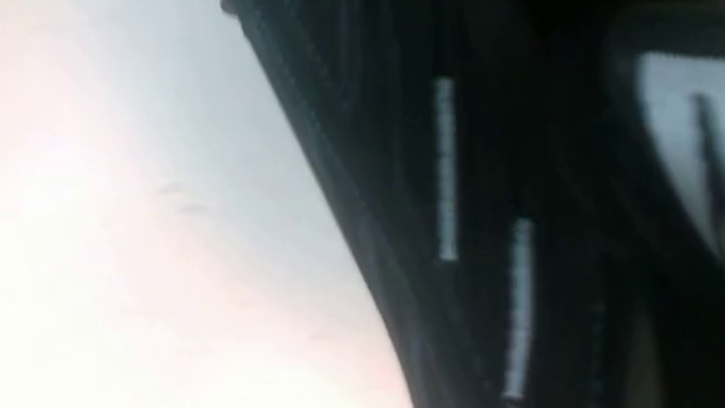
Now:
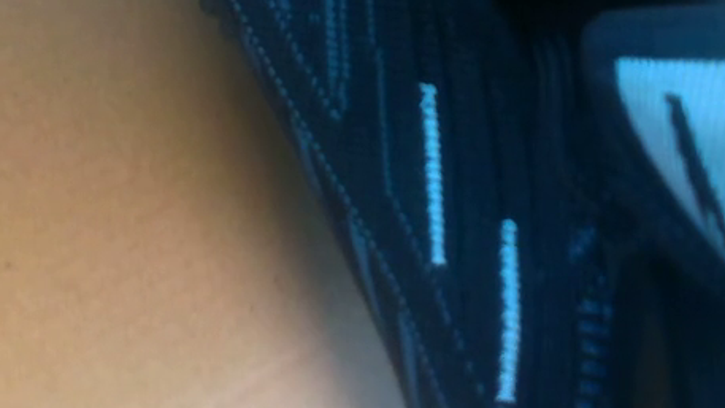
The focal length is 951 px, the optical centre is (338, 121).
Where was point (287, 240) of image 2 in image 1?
out of view
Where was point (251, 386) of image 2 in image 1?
out of view
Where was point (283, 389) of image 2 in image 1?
out of view
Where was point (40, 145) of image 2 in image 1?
out of view
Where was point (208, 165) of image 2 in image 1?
out of view
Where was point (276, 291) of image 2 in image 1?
out of view
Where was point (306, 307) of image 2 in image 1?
out of view
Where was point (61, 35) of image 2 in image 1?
out of view
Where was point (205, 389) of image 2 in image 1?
out of view
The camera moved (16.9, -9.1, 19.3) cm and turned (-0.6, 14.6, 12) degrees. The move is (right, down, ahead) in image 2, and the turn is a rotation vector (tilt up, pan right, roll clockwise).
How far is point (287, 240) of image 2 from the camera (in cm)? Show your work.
In image 1: out of view, so can't triangulate
Depth ≈ 21.4 cm
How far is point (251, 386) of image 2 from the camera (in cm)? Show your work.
In image 1: out of view, so can't triangulate
Depth ≈ 20.6 cm
